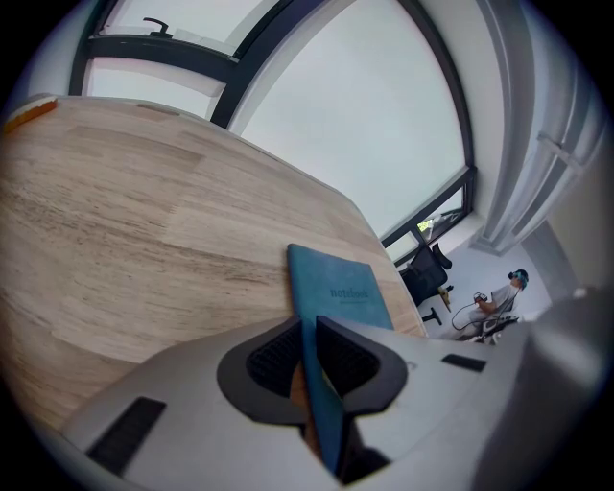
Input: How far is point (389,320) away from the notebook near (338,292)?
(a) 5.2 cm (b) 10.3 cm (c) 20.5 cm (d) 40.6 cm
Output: (b)
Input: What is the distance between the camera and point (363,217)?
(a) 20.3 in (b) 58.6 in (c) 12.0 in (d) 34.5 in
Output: (a)
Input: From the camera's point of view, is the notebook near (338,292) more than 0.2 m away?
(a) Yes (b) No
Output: (b)
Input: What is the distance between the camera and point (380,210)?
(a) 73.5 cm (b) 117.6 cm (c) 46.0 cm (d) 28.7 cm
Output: (b)
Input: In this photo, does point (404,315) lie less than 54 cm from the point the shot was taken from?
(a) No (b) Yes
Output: (b)
